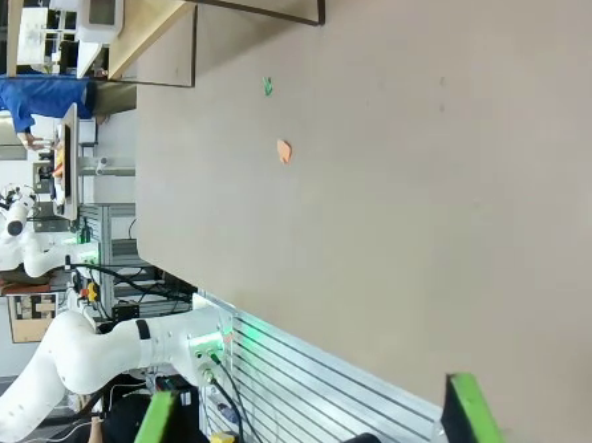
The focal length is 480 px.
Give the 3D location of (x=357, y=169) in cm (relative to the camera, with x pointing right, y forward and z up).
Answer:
(6.5, 50.1, 5.5)

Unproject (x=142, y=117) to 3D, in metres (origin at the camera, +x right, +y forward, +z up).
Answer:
(-0.369, 1.125, 0.260)

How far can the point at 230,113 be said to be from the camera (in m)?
0.73

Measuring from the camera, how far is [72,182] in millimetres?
2139

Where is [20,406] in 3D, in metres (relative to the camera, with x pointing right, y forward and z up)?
(-0.607, 0.895, -0.406)

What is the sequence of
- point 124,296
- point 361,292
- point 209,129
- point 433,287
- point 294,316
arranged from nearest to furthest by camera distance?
1. point 433,287
2. point 361,292
3. point 294,316
4. point 209,129
5. point 124,296

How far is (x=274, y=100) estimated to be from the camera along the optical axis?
2.061ft

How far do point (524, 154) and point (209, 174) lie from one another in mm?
568

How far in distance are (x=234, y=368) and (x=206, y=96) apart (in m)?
0.60

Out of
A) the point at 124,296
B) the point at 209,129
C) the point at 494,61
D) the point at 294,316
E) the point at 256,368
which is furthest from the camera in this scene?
the point at 124,296

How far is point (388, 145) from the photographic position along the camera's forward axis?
463 millimetres

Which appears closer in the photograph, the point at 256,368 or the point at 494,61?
the point at 494,61

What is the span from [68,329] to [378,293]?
2.418 ft

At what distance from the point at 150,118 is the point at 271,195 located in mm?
552

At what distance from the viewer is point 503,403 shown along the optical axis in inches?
13.91

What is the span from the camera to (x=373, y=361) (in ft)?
1.61

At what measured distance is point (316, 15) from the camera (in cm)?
53.5

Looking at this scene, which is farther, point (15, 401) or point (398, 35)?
point (15, 401)

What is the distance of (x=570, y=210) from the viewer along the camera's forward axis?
0.31 meters

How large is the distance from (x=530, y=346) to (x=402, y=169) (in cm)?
19.9

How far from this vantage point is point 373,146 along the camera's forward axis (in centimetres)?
47.8

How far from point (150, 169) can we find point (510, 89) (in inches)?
34.70
